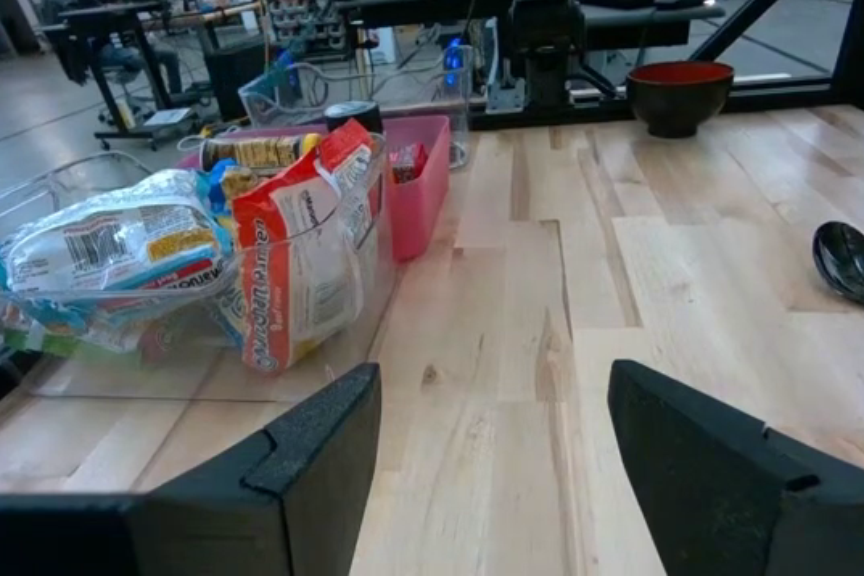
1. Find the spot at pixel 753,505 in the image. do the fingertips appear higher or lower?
higher
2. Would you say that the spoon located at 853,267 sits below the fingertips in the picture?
no
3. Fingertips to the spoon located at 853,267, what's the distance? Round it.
13 inches
